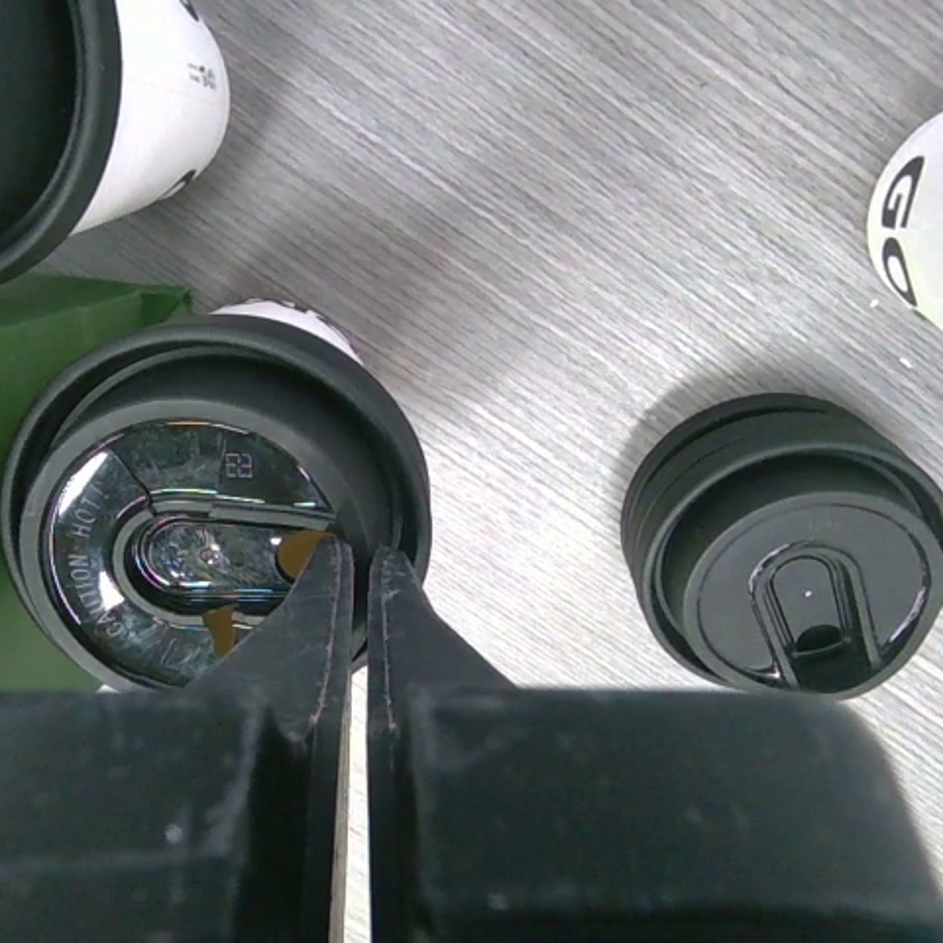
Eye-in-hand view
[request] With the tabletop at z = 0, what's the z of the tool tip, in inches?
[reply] 4.7 inches
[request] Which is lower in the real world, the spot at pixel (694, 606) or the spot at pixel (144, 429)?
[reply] the spot at pixel (694, 606)
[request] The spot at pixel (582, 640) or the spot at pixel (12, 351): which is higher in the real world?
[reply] the spot at pixel (12, 351)
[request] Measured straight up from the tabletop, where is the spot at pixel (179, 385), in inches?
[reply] 4.8 inches
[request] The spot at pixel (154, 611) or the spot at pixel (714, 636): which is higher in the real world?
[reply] the spot at pixel (154, 611)
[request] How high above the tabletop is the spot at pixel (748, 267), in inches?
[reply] 0.0 inches
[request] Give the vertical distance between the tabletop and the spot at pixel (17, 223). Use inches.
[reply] 4.4 inches
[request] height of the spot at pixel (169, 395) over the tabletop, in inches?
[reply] 5.0 inches
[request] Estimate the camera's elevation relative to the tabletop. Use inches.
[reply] 9.8 inches
